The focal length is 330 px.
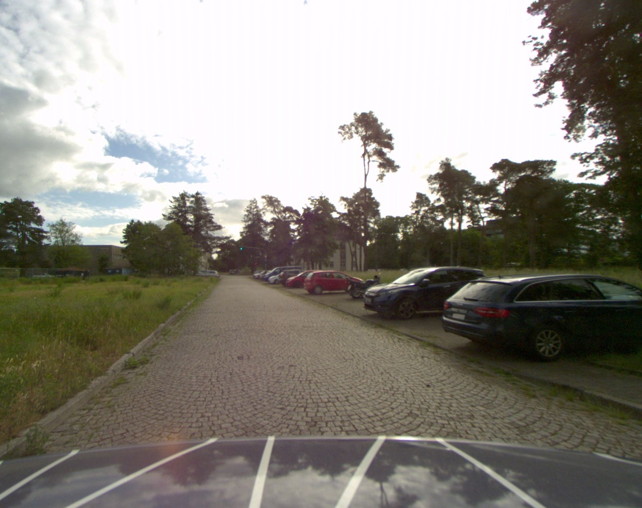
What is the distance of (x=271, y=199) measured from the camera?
7933 cm

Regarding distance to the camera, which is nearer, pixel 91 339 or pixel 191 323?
pixel 91 339

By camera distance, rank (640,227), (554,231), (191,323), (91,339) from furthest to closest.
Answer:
1. (554,231)
2. (640,227)
3. (191,323)
4. (91,339)

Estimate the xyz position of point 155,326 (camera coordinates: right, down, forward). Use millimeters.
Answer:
(-4640, 2023, 8405)

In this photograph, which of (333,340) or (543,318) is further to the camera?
(333,340)

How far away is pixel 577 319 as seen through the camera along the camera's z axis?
6009 mm

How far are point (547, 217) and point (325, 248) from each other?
127 feet

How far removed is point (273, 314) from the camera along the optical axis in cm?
1200

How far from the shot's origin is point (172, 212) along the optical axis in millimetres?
73847

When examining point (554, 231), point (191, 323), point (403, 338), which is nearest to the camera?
point (403, 338)

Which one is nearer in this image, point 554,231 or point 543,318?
point 543,318

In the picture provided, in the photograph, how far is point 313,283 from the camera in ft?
66.8

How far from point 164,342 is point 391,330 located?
6.10 meters

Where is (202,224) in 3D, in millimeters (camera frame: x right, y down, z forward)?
(-27569, -6679, 72111)

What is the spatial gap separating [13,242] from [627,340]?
101 m

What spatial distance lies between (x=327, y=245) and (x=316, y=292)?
5794 cm

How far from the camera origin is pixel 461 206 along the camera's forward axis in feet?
195

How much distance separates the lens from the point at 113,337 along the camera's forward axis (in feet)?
21.1

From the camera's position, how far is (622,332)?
6244 millimetres

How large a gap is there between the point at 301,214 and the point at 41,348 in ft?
195

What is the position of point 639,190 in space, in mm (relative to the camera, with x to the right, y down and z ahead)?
(19513, -3865, 24143)

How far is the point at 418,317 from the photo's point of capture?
37.8 feet

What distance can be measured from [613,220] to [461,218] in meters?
43.5
